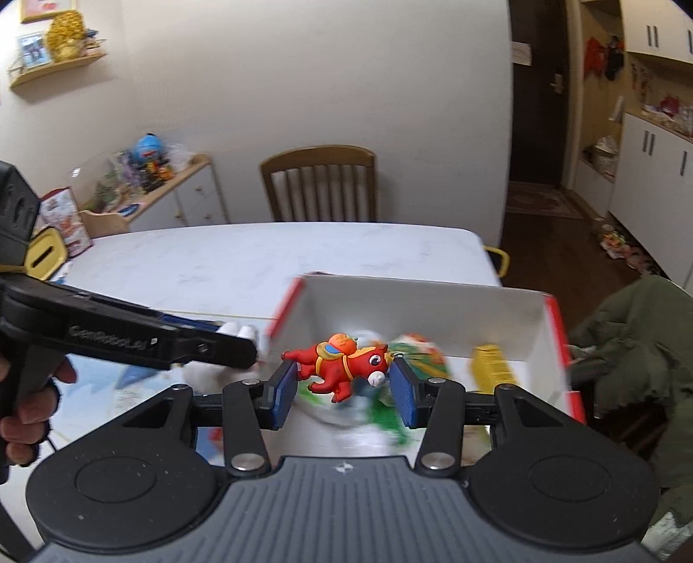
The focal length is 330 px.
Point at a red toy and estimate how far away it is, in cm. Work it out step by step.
Position in the image: (335, 360)
Opposite edges: (330, 338), (350, 396)
Size in pixels = √((350 − 330)² + (396 − 338)²) = 61 px
Actual size ≈ 2.9 cm
Depth = focal length × actual size / size in pixels = 330 × 2.9 / 61 = 15.7 cm
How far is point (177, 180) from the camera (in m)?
1.132
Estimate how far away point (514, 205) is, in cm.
227.9
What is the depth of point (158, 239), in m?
0.764
